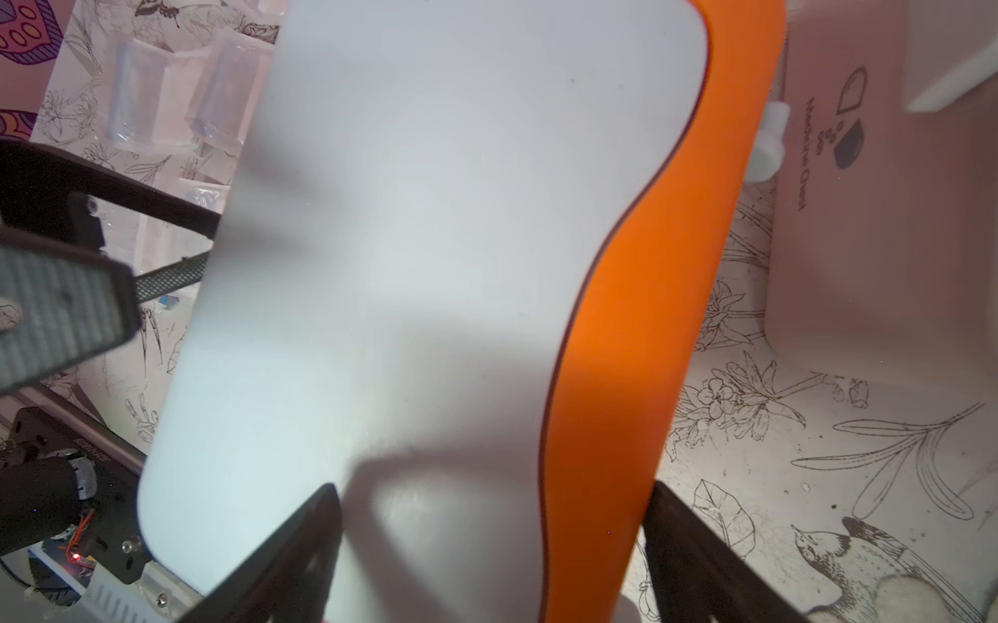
In gripper coordinates, how is the orange handle at (x=663, y=324) offset from the fingertips, in millimetres? Digits only. Positive means right and down and forward.
+39, -49, +7

